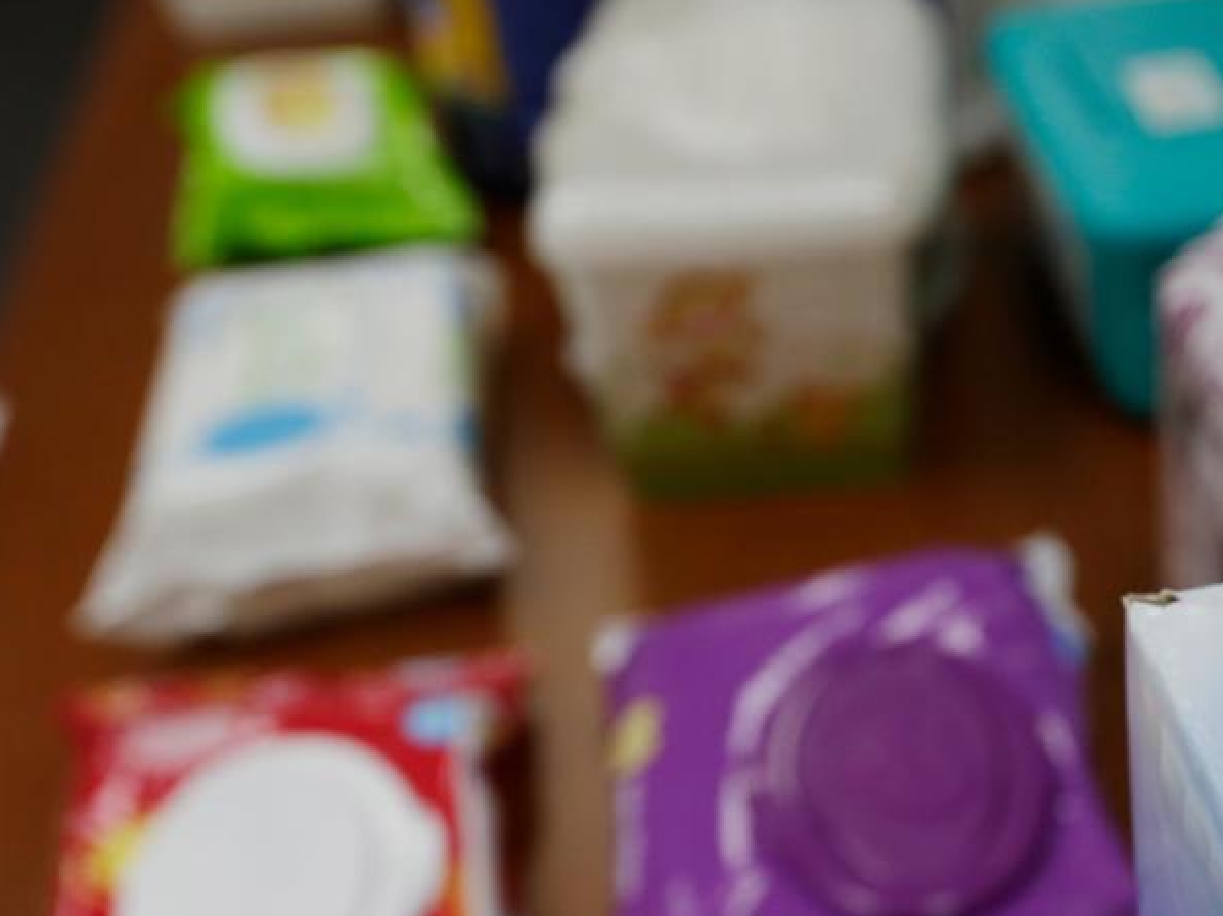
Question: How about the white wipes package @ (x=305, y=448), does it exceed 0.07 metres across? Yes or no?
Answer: Yes.

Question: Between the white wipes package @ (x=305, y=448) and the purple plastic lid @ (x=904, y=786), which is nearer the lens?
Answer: In this photo, of the purple plastic lid @ (x=904, y=786) and the white wipes package @ (x=305, y=448), the one closer to the camera is the purple plastic lid.

